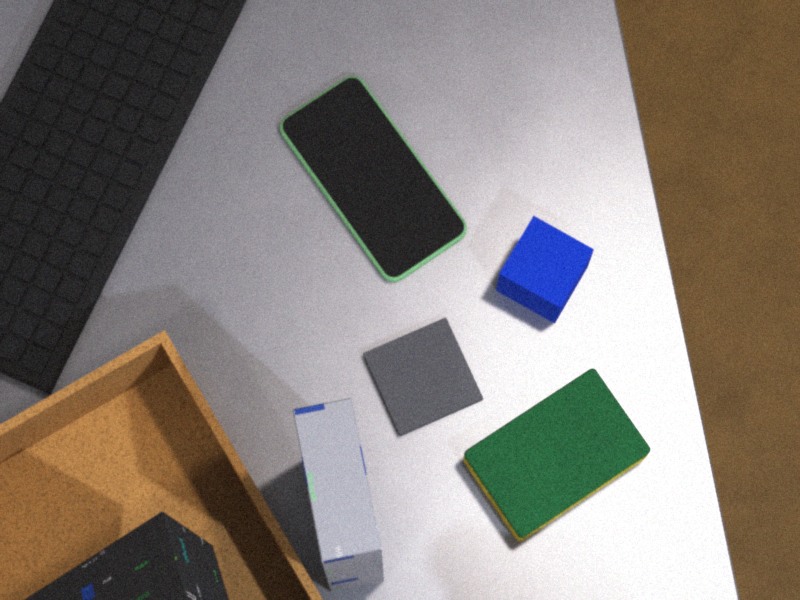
Q1. Depth estimate for the box at pixel (339, 494), please. Give it in metres.
A1. Measured from the camera, the box at pixel (339, 494) is 1.28 m away.

Q2. How far is the phone at pixel (373, 178) from me, looking through this camera in metres?
A2. From the viewpoint of this photo, the phone at pixel (373, 178) is 1.52 m away.

Q3. Find the real distance, not the image one, between the surface at (503, 212) and the sponge at pixel (556, 454). Give it in metres.
A3. A string stretched from the surface at (503, 212) to the sponge at pixel (556, 454) would measure 0.19 m.

